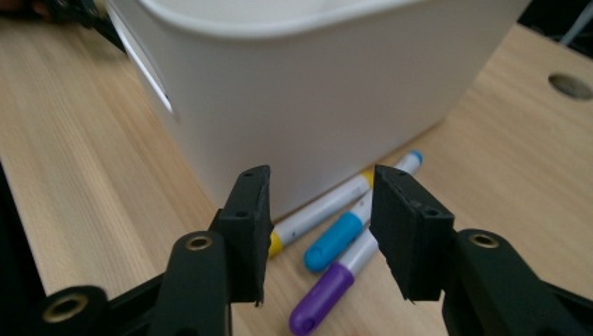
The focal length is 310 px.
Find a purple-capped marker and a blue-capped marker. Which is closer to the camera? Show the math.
Purple-capped marker: pixel (319, 300), depth ≈ 17.4 cm
Blue-capped marker: pixel (343, 233), depth ≈ 19.8 cm
Depths: 17.4 < 19.8
Closer: purple-capped marker
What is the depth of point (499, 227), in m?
0.230
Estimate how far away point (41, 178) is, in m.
0.219
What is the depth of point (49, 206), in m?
0.207
